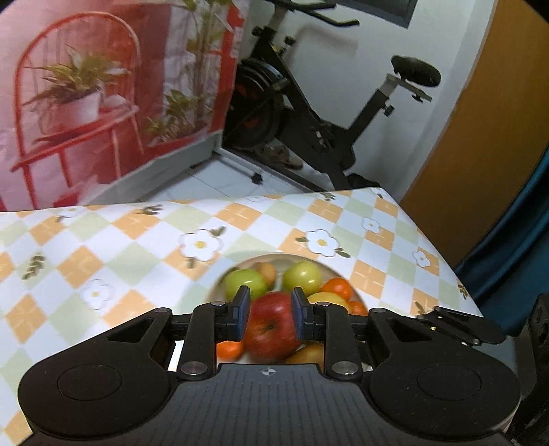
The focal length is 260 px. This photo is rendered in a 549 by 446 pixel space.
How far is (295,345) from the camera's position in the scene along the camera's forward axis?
21.7 cm

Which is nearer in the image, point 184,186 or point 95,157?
point 95,157

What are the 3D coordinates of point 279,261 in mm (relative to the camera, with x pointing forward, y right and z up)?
(321, 13, -37)

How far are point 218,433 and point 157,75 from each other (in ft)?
3.064

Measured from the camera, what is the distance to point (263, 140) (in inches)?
49.13

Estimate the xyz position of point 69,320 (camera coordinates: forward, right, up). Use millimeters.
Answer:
(216, -230, -102)

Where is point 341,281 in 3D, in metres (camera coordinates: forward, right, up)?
(0.295, 0.086, -0.059)

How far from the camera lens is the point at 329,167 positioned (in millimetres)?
1164

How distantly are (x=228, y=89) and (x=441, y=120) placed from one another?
103.0 centimetres

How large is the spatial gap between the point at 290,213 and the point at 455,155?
1.867ft

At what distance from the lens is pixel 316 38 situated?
40.96 inches

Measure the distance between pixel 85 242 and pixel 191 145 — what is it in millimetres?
863

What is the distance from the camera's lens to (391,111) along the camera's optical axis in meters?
0.869

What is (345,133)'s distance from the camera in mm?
1016

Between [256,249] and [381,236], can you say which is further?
[381,236]

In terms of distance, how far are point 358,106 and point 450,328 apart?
1249 millimetres

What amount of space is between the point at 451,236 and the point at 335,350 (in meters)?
0.875

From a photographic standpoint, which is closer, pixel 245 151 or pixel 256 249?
pixel 256 249

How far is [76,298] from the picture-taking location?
0.780ft

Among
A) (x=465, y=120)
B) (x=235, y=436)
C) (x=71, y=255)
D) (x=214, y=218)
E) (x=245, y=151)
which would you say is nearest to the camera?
(x=235, y=436)

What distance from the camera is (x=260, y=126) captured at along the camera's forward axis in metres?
1.199

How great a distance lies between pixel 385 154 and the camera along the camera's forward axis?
1227 mm

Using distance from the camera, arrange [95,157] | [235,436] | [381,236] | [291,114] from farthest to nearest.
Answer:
[291,114], [95,157], [381,236], [235,436]
